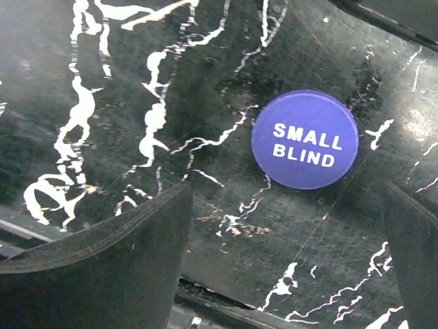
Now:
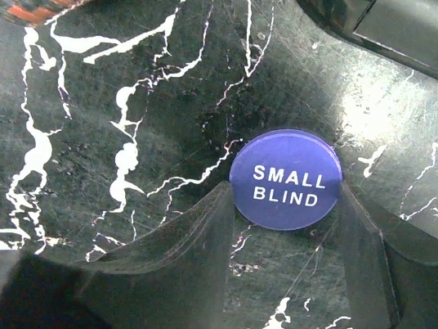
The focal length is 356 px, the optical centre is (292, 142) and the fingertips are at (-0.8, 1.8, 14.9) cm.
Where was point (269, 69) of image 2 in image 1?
[283, 40]
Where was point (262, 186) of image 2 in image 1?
[282, 143]
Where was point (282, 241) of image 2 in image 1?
[291, 206]
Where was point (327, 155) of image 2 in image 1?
[344, 117]
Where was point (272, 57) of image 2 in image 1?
[286, 29]
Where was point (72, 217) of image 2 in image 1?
[108, 168]
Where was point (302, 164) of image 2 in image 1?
[320, 124]
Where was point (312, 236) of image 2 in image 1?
[319, 204]
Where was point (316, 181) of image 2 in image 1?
[333, 142]
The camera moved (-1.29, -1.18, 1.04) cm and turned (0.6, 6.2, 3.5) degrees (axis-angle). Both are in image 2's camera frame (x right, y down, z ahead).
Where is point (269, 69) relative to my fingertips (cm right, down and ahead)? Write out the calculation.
Match in image 1: (283, 40)
Lens distortion: small
Corrected for the turn = (283, 40) rotated by (-0.6, -6.2, -3.5) degrees = (238, 45)
Disparity in x = 238 - 269 = -31 px
Pixels from centre = 238 - 292 = -54 px
Depth = (focal length × move right - pixels from centre × move ahead) / disparity = (356 × (-1.29) - (-54) × 1.04) / (-31) = (-459.24 - (-56.16)) / (-31) = -403.08 / (-31) = 13.0 cm
Right of the camera = (x - centre x) × depth / focal length = (269 - 292) × 13.0 / 356 = -0.8 cm
Down from the camera = (y - centre y) × depth / focal length = (69 - 142) × 13.0 / 356 = -2.7 cm
From the fingertips = (right, down, depth) - fingertips = (-0.8, -2.7, 13.0) - (-0.8, 1.8, 14.9) = (0.0, -4.5, -1.9) cm
Would closing now pinch that exact spot? no
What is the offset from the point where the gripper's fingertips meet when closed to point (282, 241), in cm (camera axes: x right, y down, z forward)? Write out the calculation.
Match in image 1: (291, 206)
Lens distortion: small
Corrected for the turn = (291, 206) rotated by (-0.6, -6.2, -3.5) degrees = (256, 211)
Disparity in y = 211 - 241 = -30 px
Pixels from centre = 211 - 142 = 69 px
Depth = (focal length × move down - pixels from centre × move ahead) / disparity = (356 × (-1.18) - 69 × 1.04) / (-30) = (-420.08 - 71.76) / (-30) = -491.84 / (-30) = 16.4 cm
Right of the camera = (x - centre x) × depth / focal length = (282 - 292) × 16.4 / 356 = -0.5 cm
Down from the camera = (y - centre y) × depth / focal length = (241 - 142) × 16.4 / 356 = 4.6 cm
From the fingertips = (right, down, depth) - fingertips = (-0.5, 4.6, 16.4) - (-0.8, 1.8, 14.9) = (0.3, 2.8, 1.5) cm
Would closing now pinch that exact spot? no
